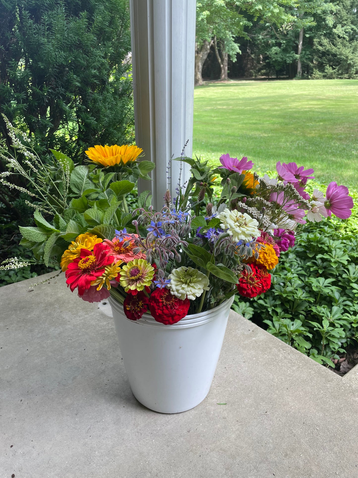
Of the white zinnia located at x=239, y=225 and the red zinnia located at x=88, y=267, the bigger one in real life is the red zinnia.
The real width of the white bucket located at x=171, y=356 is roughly 222 millimetres.
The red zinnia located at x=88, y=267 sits 816 millimetres from the camera.
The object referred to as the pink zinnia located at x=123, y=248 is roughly 85 millimetres long.
